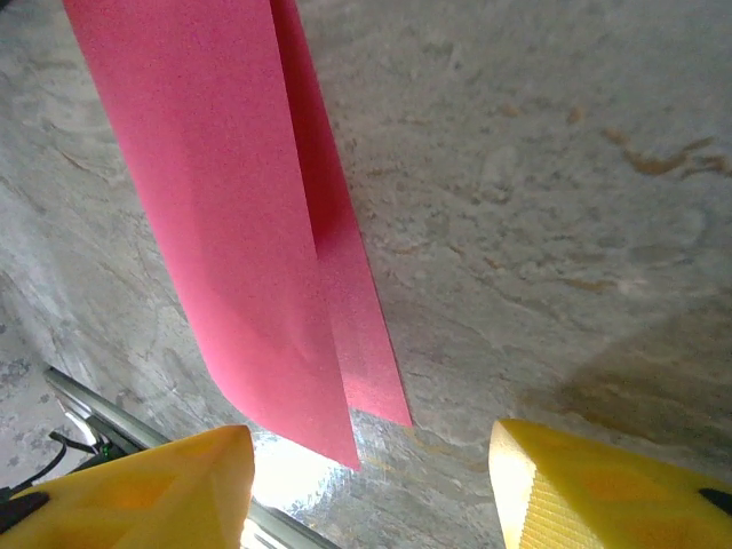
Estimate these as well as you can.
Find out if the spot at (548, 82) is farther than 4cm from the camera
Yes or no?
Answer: yes
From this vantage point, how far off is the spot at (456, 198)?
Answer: about 7.9cm
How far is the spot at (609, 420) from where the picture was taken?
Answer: about 7.9cm
